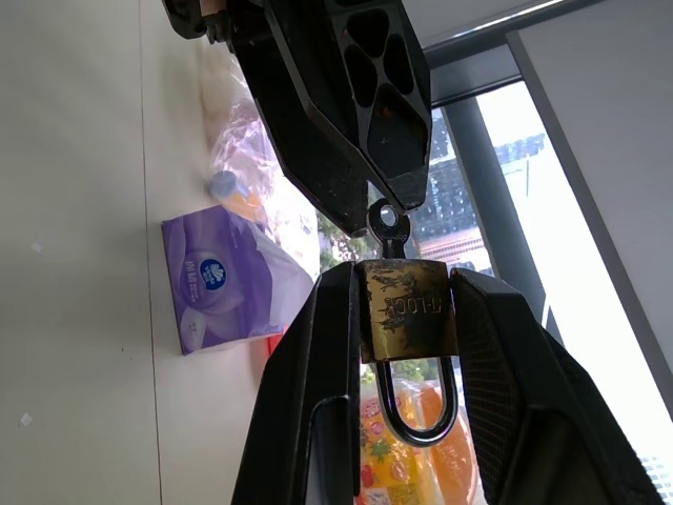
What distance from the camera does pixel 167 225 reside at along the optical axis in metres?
0.34

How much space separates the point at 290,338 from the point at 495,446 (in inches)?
1.51

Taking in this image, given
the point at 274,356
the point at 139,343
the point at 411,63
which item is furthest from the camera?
the point at 139,343

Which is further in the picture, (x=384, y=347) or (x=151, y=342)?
(x=151, y=342)

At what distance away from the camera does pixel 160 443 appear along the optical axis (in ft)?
0.89

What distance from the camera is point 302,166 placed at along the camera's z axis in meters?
0.13

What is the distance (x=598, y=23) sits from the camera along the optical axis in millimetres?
854

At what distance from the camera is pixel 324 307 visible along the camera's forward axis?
0.08 metres

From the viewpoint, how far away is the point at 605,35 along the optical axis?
33.19 inches

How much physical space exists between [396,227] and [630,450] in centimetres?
6.1

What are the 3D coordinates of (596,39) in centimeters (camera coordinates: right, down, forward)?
(54.8, -43.9, 84.6)

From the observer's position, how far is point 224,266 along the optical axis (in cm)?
32.0

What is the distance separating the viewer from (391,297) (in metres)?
0.10

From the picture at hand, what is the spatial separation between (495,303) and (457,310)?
0.73 inches

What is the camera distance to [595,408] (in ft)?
0.20

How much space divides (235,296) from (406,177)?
0.24 metres

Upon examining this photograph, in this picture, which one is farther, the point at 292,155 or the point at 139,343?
the point at 139,343

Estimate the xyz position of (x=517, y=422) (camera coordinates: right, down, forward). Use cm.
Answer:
(2.7, 2.5, 6.0)

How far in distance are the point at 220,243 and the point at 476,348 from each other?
0.898 feet

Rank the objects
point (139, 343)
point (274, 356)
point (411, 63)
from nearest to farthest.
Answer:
point (274, 356) → point (411, 63) → point (139, 343)

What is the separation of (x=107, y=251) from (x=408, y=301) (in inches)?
9.64

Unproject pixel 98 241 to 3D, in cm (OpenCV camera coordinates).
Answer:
(-15.2, -0.7, 26.9)

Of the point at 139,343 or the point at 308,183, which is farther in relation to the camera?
the point at 139,343
